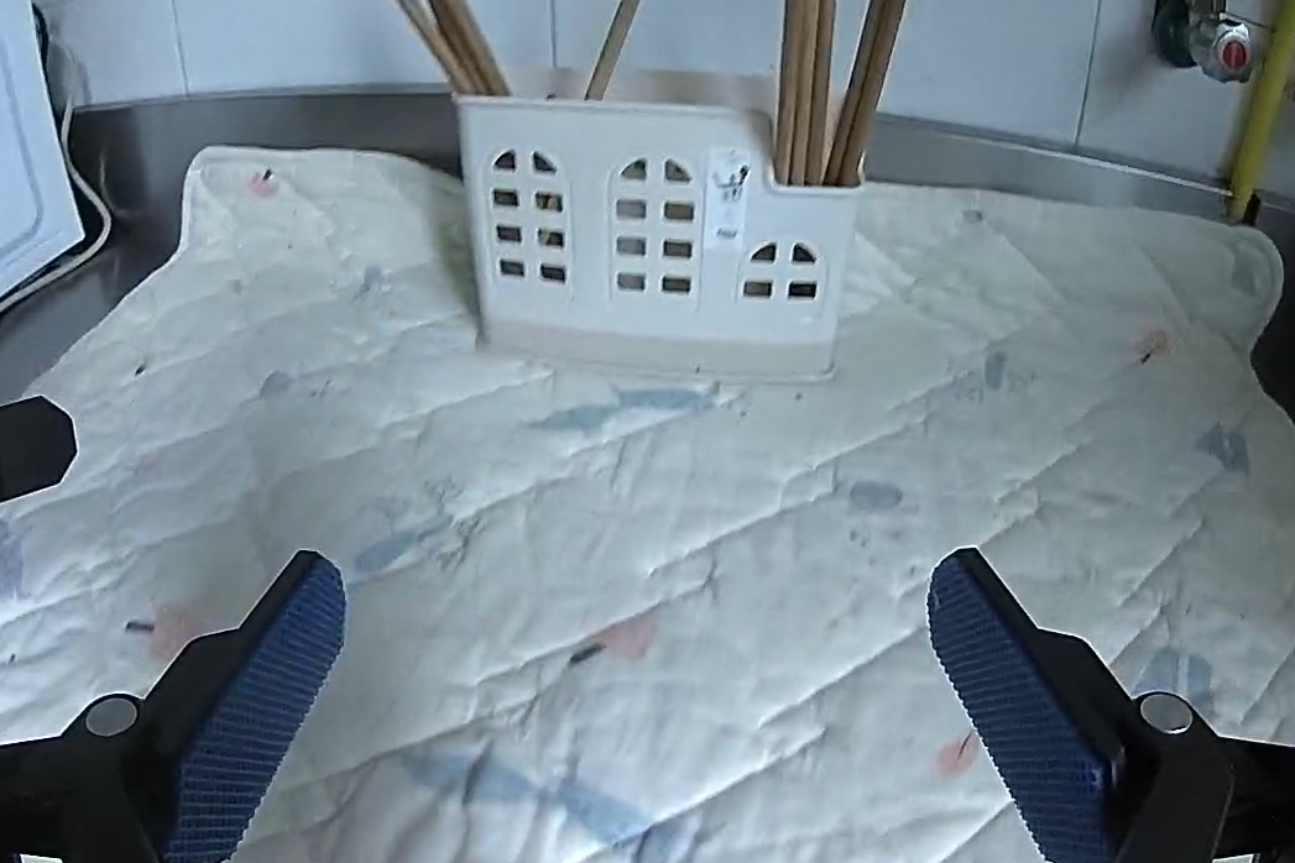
the basket at (630, 225) est. width (inches): 7
camera range to the yellow pipe at (1241, 163) (inches): 14
front-most of the quilted cloth at (636, 805), the basket at (630, 225): quilted cloth
